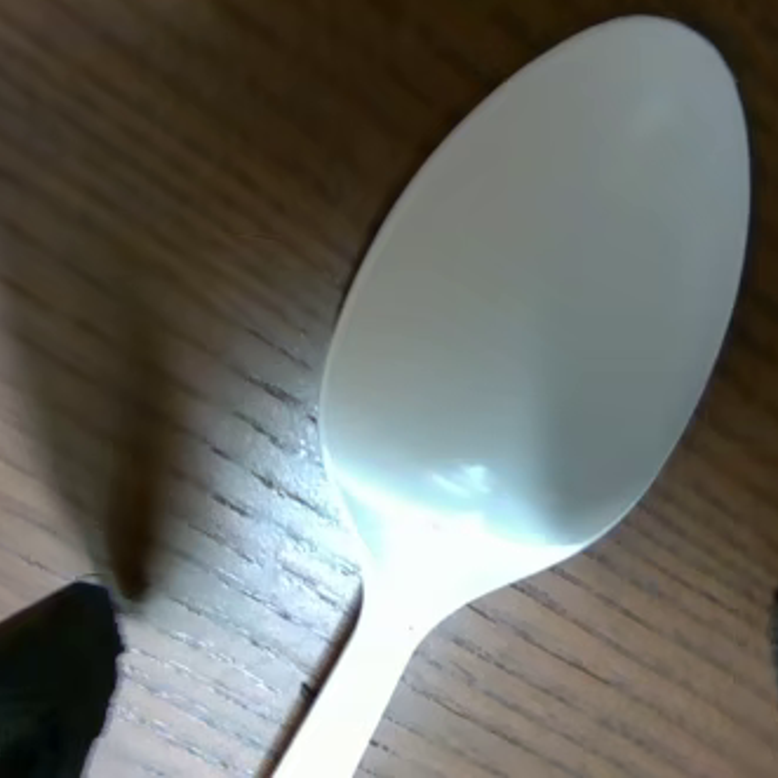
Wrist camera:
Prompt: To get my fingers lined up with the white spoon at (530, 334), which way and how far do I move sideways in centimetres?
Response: 1.0 centimeters right

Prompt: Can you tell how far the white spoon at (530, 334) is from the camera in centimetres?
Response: 8.0 centimeters

